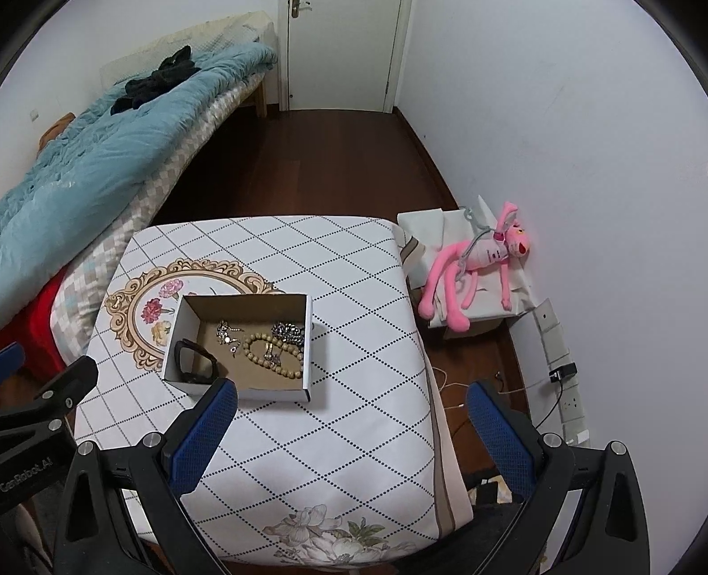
point (446, 262) depth (from camera) ... 0.798 m.
point (246, 196) distance to camera ... 1.215 m.
farthest of point (333, 296) and point (283, 394) ... Point (333, 296).
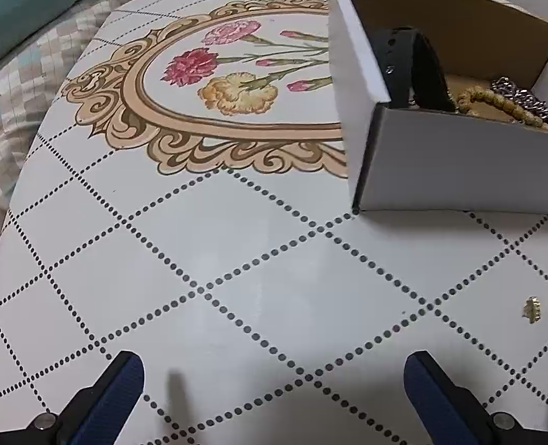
point (373, 369) depth (from camera) ... 0.121 m.
point (450, 167) distance to camera ... 0.114 m.
farthest of point (432, 21) and point (452, 405) ... Point (432, 21).
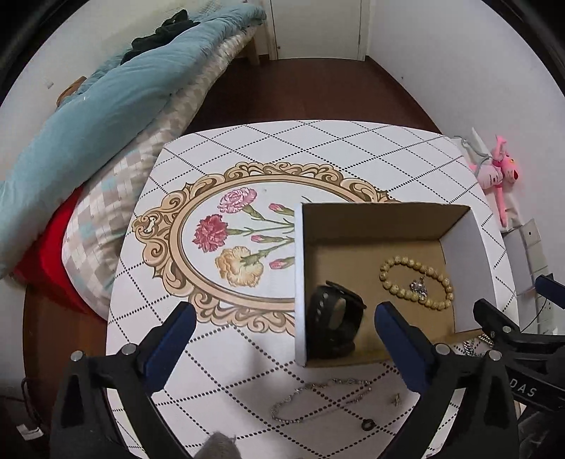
point (381, 236) depth (from camera) ... 0.208 m.
point (253, 219) distance to camera ... 0.248 m.
farthest of point (438, 310) and point (283, 89) ... Point (283, 89).
